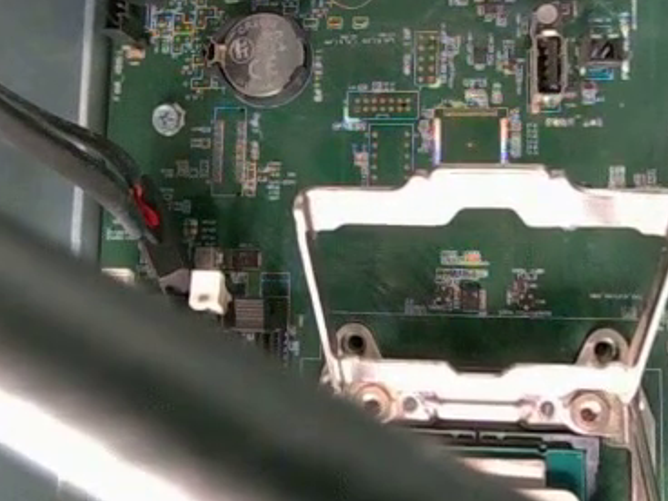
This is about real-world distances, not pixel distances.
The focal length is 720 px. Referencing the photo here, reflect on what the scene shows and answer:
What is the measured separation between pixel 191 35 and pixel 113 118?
1.10 inches

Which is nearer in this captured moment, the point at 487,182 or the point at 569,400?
the point at 487,182

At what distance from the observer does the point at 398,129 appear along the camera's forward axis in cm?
16.4

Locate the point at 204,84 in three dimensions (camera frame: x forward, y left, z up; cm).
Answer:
(17.3, 3.1, 4.0)

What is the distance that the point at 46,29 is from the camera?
154mm

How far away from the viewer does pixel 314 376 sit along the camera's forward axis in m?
0.16

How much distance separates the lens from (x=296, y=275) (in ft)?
0.55

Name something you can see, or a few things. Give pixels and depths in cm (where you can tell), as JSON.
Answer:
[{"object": "blurred dark band", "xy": [71, 382]}, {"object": "cpu cover", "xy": [496, 195], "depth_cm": 10.8}]

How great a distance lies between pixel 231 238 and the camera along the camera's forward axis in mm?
171

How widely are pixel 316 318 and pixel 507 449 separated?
50 millimetres

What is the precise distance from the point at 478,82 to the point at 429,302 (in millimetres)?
51

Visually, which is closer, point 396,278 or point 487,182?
point 487,182

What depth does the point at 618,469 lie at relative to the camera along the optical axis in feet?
0.51

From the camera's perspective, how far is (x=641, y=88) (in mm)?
155

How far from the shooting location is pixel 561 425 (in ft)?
0.50

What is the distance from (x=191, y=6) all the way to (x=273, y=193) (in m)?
0.05

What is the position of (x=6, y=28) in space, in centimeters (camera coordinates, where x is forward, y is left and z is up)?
(14.2, 6.5, 4.4)
